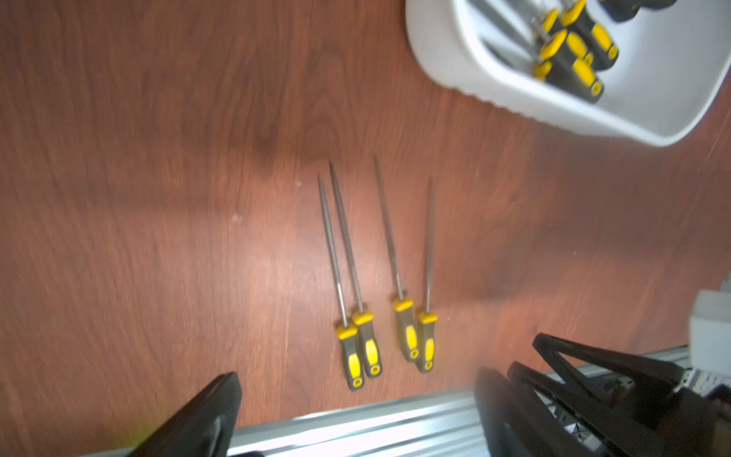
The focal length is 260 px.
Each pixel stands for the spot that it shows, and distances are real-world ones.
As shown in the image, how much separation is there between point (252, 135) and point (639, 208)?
44.5 cm

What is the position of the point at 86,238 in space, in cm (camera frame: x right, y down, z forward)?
(-15.6, 0.2, 14.6)

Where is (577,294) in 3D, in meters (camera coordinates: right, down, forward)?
(0.278, 0.072, 0.327)

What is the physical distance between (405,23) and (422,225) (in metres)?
0.136

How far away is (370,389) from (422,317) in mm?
87

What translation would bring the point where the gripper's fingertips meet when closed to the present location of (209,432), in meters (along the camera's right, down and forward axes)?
(-0.043, 0.002, -0.022)

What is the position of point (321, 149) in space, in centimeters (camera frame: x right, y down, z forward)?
(-2.7, -5.5, 17.5)

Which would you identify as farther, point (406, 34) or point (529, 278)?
point (529, 278)

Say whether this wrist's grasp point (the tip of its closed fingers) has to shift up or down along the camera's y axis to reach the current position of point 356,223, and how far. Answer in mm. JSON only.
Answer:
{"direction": "up", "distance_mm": 59}

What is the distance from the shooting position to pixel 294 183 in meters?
0.176

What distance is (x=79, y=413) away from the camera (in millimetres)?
171

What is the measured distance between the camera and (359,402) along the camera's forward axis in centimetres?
25.3

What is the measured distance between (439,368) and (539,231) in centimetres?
17.3

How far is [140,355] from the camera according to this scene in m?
0.173

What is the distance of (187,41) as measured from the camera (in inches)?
5.41

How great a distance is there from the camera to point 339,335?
21.2 centimetres

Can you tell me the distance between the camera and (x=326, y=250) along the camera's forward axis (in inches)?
7.74

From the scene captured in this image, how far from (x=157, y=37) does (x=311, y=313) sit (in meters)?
0.185

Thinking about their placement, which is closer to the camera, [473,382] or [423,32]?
[423,32]

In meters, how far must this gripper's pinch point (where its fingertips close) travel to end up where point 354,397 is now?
0.182

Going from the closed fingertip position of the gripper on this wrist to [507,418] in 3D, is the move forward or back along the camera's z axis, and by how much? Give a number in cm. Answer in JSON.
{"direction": "back", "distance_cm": 1.8}

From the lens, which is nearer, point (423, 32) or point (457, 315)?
point (423, 32)

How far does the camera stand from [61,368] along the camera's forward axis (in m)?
0.160

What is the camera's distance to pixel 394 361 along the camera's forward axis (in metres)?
0.254

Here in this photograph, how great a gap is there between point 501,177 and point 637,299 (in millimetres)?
352

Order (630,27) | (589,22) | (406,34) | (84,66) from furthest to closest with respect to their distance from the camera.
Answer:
(630,27), (589,22), (406,34), (84,66)

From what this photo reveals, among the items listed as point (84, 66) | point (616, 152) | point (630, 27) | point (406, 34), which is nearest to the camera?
point (84, 66)
